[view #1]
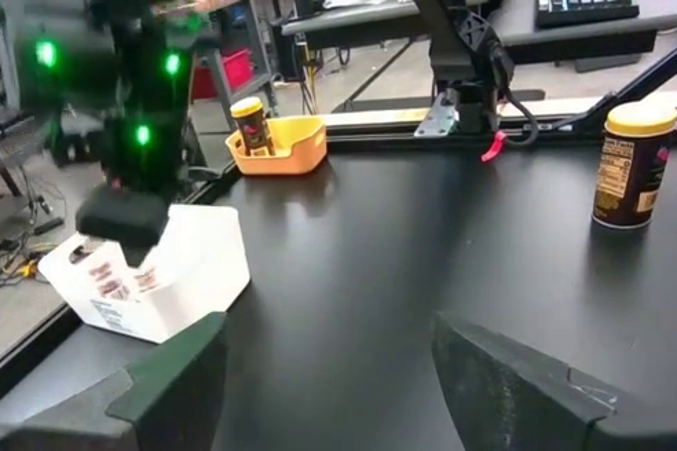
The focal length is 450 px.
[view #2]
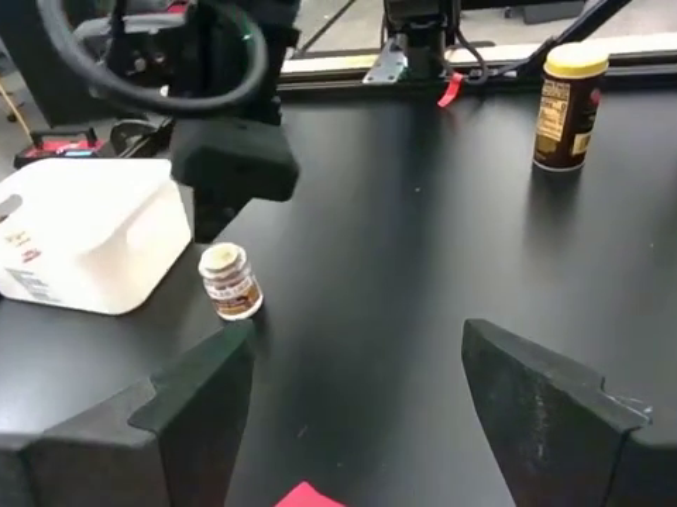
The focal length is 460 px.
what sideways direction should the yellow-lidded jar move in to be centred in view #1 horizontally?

left

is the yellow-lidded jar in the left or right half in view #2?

right

